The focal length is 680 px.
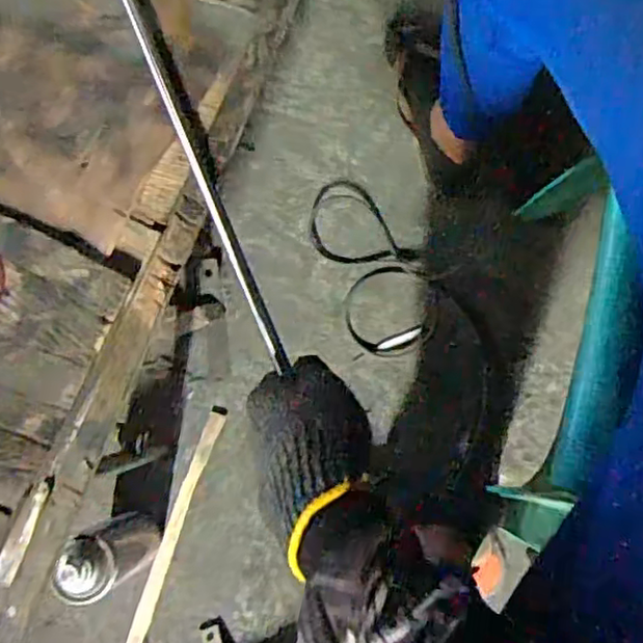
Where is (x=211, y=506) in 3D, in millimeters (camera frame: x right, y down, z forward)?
(-127, 212, 815)

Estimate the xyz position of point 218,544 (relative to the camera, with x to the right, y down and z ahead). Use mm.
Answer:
(-117, 254, 810)

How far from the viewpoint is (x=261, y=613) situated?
806mm

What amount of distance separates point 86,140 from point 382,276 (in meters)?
0.452

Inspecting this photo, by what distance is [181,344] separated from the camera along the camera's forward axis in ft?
2.759

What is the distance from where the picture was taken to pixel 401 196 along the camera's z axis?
859mm

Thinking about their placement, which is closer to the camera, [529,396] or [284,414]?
[284,414]

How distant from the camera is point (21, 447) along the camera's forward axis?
42.9cm

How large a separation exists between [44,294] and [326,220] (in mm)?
462

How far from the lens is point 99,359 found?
0.449 m

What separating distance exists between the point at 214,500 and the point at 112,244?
436mm

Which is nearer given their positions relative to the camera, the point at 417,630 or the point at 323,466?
the point at 417,630

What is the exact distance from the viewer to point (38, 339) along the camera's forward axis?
0.445 metres

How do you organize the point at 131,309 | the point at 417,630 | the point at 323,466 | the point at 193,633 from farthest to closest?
1. the point at 193,633
2. the point at 131,309
3. the point at 323,466
4. the point at 417,630

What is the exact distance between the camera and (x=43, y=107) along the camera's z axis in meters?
0.475

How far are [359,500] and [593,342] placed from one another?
21.2 cm

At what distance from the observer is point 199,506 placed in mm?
812

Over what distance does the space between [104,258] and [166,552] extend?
45.7 centimetres

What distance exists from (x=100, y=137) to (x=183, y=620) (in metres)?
0.562

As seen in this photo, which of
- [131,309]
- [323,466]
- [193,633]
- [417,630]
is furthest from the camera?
[193,633]

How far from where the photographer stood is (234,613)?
80.2cm

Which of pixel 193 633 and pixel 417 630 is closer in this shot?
pixel 417 630

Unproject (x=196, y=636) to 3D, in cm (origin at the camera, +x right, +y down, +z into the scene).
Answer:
(-13.7, 34.4, 78.9)
